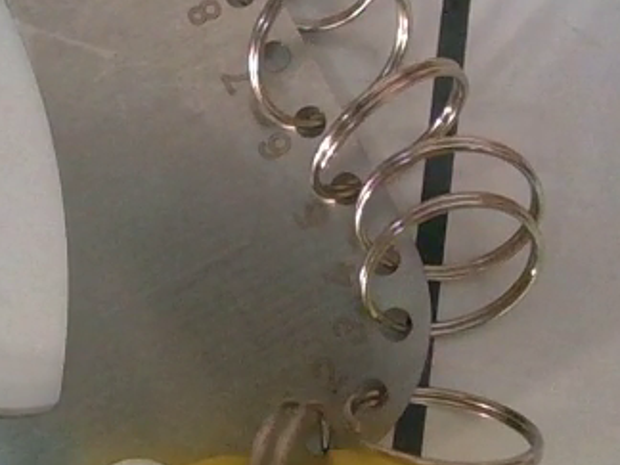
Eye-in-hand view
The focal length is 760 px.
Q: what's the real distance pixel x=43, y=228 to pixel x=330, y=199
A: approximately 38 millimetres
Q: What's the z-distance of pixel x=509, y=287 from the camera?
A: approximately 102 millimetres
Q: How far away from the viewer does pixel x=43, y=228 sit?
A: approximately 97 millimetres
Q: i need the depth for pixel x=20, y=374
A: approximately 95 millimetres
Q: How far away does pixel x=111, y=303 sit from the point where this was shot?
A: approximately 96 millimetres
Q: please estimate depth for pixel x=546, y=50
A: approximately 107 millimetres
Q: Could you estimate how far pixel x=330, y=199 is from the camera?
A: approximately 100 millimetres
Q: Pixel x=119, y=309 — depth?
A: approximately 96 millimetres
